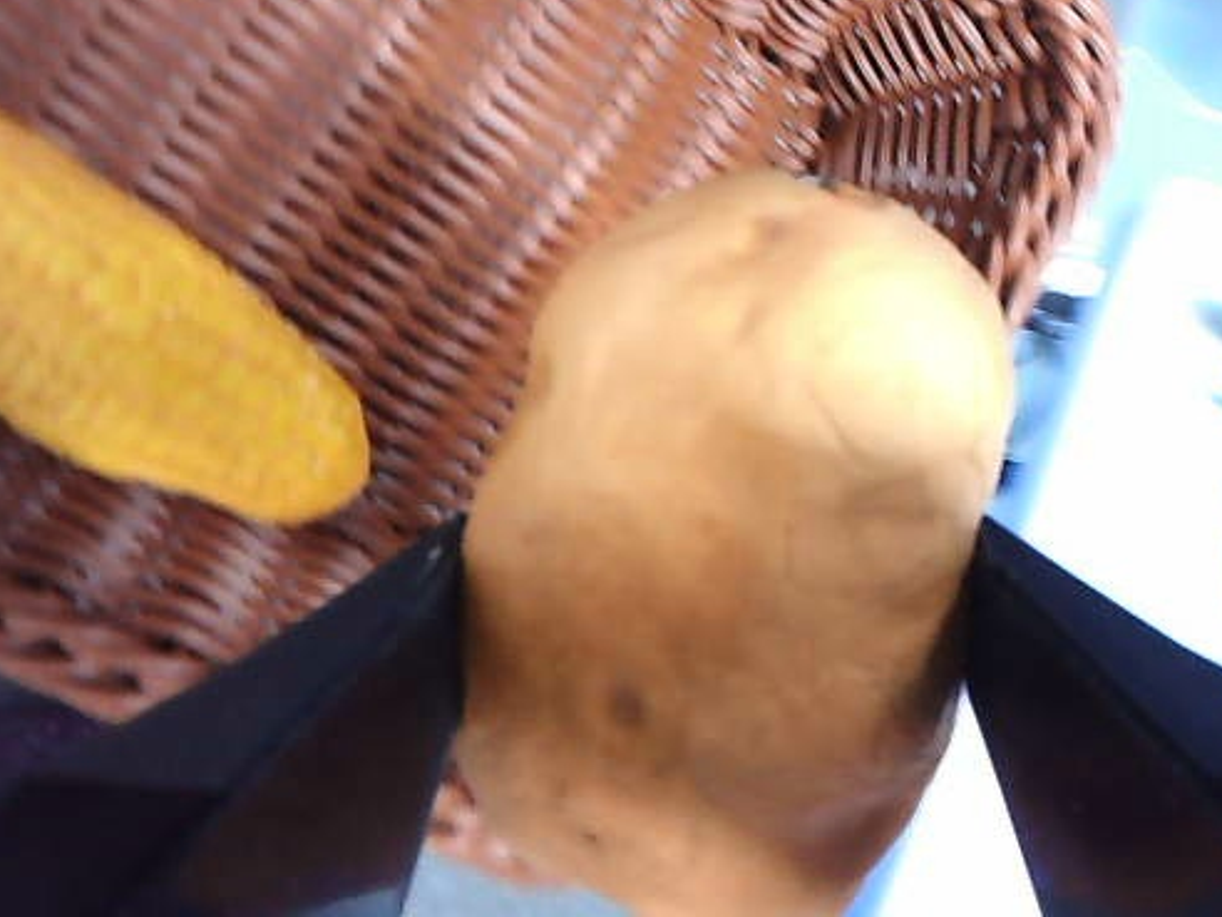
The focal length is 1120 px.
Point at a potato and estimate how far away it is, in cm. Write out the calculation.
Location: (731, 495)
Edge pixels: (476, 498), (957, 592)
Size in the image = sqrt((957 - 476)^2 + (592 - 498)^2) = 490 px
Physical size ≈ 5.1 cm
Depth = focal length * physical size / size in the image = 1120 * 5.1 / 490 = 11.7 cm
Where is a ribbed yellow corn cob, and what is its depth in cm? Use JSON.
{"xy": [68, 309], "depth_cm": 21.0}
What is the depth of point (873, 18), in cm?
29.3
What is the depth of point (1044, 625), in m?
0.11
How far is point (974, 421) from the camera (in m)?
0.11
